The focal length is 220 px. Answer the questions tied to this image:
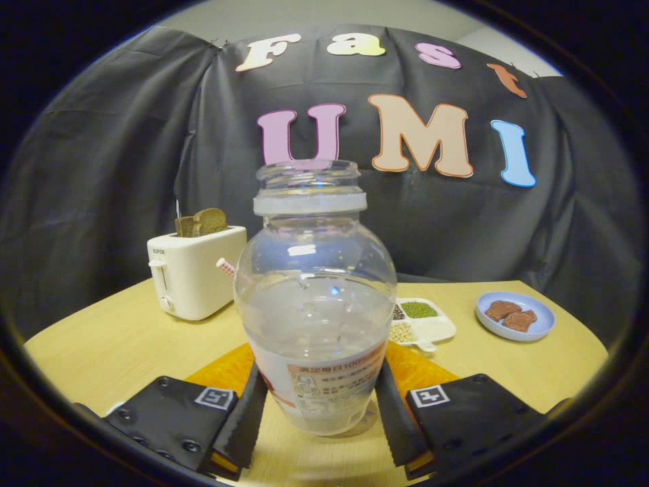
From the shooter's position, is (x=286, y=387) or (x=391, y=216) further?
(x=391, y=216)

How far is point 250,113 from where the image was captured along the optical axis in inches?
27.12

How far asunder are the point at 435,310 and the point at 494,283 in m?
0.291

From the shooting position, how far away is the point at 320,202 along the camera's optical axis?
0.074 m

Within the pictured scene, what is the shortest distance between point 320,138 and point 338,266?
0.692 m

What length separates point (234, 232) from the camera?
44.6 cm

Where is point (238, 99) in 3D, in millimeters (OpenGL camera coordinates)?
(-361, 702, -688)

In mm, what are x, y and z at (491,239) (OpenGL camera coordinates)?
(523, 22, -552)

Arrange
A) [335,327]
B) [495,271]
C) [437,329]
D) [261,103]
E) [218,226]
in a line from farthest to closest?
[261,103]
[495,271]
[218,226]
[437,329]
[335,327]

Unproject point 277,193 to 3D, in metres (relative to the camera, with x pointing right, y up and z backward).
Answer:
(-0.017, 0.020, -0.076)

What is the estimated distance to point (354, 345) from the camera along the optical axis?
7.2 centimetres

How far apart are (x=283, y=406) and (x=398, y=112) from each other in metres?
0.788

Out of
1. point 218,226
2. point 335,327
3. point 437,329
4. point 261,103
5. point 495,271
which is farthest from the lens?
point 261,103

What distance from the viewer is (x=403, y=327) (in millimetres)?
288

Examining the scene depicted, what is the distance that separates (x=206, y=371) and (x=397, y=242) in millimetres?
630

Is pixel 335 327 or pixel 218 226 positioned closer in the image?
pixel 335 327

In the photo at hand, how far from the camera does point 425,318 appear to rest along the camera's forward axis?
0.307 m

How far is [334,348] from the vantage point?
7.0 cm

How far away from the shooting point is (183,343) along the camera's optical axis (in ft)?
0.865

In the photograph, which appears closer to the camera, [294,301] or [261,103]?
[294,301]

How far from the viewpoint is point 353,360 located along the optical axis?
0.073 metres

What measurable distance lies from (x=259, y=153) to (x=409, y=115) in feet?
1.733

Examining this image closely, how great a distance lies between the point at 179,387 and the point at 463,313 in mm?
433
